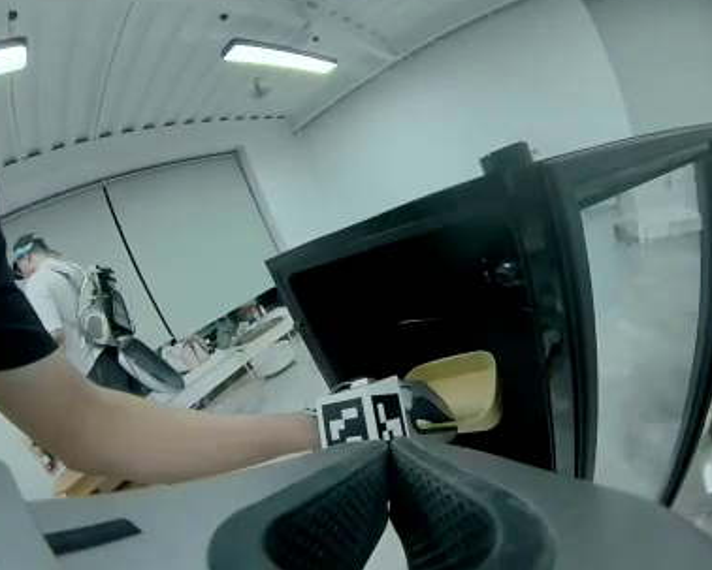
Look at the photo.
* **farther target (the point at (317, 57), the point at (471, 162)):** the point at (471, 162)
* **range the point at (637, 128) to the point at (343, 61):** 12ft
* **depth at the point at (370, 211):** 14ft
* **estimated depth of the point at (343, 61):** 10ft
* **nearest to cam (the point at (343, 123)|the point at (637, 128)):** the point at (637, 128)
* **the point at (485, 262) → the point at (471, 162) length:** 12ft
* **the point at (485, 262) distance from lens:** 1ft
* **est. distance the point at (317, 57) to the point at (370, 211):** 8ft
